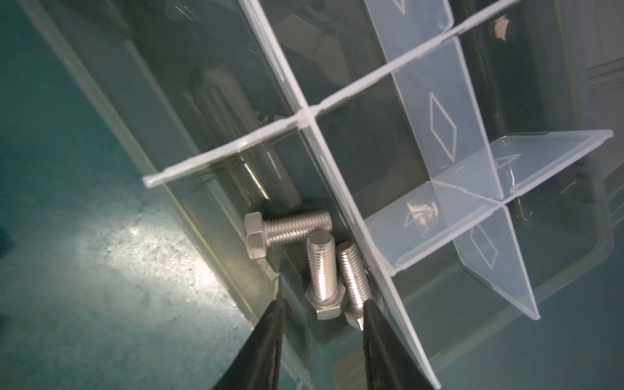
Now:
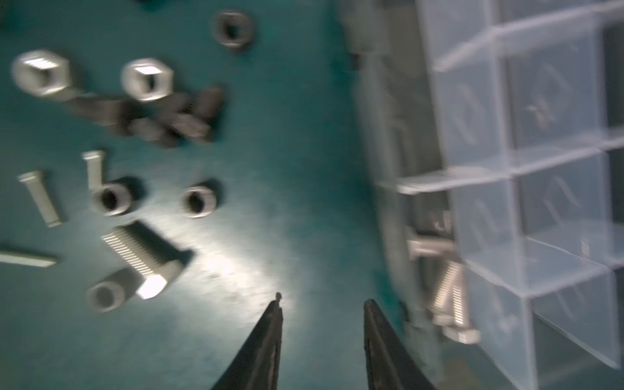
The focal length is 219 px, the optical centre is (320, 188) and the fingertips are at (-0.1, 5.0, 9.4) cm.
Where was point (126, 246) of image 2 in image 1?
out of view
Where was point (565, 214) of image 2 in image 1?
[452, 145]
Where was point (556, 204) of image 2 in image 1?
[443, 133]
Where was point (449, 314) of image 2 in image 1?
[335, 303]
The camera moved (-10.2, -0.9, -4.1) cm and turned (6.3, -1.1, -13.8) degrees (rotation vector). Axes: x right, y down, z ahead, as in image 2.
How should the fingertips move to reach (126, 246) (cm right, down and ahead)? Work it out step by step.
Match in image 1: out of view, so can't triangulate
Estimated depth ~ 14.4 cm
Right of the camera ~ -12.9 cm
Down from the camera ~ 3.5 cm
Offset = (right, down, depth) - fingertips = (-12.9, 3.5, 14.4) - (-0.1, 5.0, 9.4) = (-12.8, -1.5, 5.0) cm
Between the fingers? no
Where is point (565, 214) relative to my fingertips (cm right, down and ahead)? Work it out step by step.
Match in image 1: (452, 145)
Lens distortion: small
Corrected for the turn = (452, 145) rotated by (-6.3, 1.1, 13.8) degrees = (460, 202)
Parallax in x = 460 - 565 = -105 px
Pixels from centre = 460 - 320 = 140 px
Depth = (focal length * move right - pixels from centre * move ahead) / parallax = (219 * (-10.2) - 140 * (-4.1)) / (-105) = (-2233.8 - (-574)) / (-105) = -1659.8 / (-105) = 15.8 cm
Right of the camera = (x - centre x) * depth / focal length = (565 - 320) * 15.8 / 219 = 17.7 cm
Down from the camera = (y - centre y) * depth / focal length = (214 - 188) * 15.8 / 219 = 1.9 cm
Offset = (right, down, depth) - fingertips = (17.7, 1.9, 15.8) - (-0.1, 5.0, 9.4) = (17.8, -3.1, 6.4) cm
Between the fingers? no
